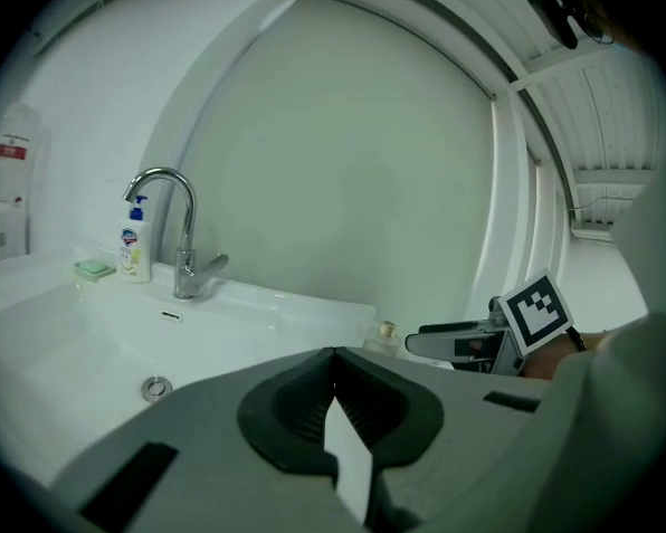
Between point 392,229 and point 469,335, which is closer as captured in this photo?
point 469,335

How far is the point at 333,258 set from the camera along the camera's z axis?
0.61m

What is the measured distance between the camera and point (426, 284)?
2.497 ft

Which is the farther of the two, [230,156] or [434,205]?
[434,205]

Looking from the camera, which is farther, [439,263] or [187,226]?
[439,263]

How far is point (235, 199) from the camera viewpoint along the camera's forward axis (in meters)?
0.48

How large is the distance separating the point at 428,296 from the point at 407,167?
0.62 meters

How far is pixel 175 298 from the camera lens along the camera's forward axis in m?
0.29

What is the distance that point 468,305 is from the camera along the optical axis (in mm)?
944

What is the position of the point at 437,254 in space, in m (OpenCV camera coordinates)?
(0.512, -0.060, 0.753)

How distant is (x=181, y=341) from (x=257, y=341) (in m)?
0.17

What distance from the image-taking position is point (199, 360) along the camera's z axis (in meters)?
0.28

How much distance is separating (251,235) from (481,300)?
4.301 feet

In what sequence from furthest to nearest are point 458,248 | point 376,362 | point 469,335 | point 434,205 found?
point 458,248
point 434,205
point 469,335
point 376,362

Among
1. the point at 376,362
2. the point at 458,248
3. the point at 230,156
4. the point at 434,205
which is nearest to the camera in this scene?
the point at 376,362

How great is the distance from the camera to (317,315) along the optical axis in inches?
18.02

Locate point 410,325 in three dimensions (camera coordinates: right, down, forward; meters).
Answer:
(0.387, 0.295, 0.775)

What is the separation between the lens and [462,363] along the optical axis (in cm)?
14.9

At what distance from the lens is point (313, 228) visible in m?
0.57

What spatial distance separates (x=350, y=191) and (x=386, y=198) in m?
0.15

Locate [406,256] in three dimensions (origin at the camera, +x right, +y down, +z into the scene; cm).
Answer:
(31.7, -4.3, 69.7)

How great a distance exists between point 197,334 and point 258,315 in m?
0.14

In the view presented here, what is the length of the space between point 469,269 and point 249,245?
3.817ft
